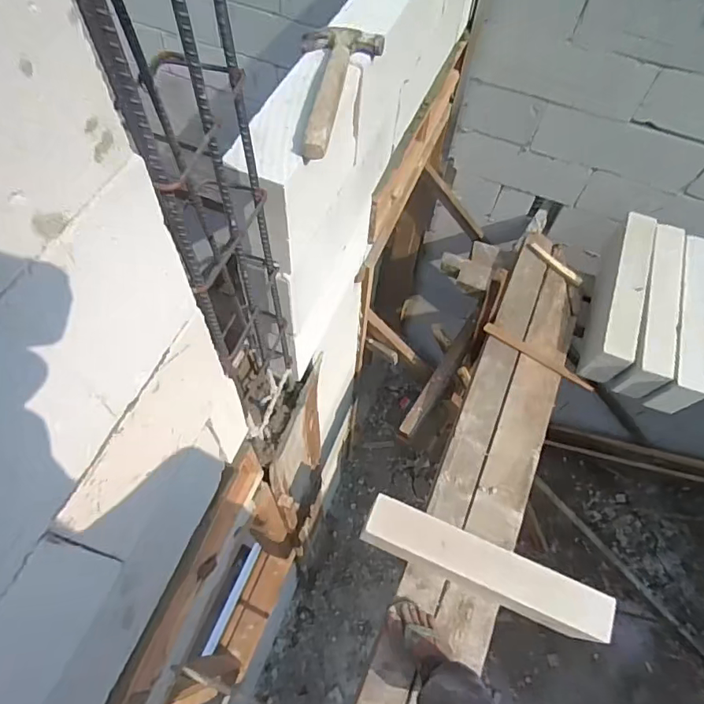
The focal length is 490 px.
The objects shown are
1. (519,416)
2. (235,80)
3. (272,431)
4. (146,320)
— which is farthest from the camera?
(519,416)

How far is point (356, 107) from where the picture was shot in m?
0.862

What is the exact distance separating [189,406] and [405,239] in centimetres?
224.0

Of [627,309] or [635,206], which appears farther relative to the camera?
[635,206]

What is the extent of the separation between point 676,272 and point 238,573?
210.8 cm

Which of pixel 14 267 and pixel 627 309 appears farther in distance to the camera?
pixel 627 309

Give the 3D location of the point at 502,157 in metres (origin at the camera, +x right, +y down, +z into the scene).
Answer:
(0.679, -0.877, 2.189)

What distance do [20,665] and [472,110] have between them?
2.216 metres

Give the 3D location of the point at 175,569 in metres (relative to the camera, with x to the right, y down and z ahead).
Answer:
(-0.280, 0.345, 0.771)

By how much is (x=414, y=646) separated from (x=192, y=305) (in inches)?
43.21

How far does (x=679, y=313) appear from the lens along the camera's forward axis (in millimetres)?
1697

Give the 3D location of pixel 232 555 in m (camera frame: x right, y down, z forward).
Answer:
(-0.266, 0.454, 1.084)

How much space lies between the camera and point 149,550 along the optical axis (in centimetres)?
65.0

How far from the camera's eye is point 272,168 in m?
0.669

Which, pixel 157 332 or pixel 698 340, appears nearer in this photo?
pixel 157 332

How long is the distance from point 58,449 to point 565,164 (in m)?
2.261

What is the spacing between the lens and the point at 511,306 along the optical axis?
1.902 metres

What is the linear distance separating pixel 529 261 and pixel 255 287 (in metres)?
1.399

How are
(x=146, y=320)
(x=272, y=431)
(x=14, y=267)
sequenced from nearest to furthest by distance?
(x=14, y=267), (x=146, y=320), (x=272, y=431)

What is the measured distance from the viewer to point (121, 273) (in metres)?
0.399

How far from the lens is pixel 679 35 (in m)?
1.609

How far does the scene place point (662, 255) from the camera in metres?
1.813

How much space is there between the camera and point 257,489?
1114 mm
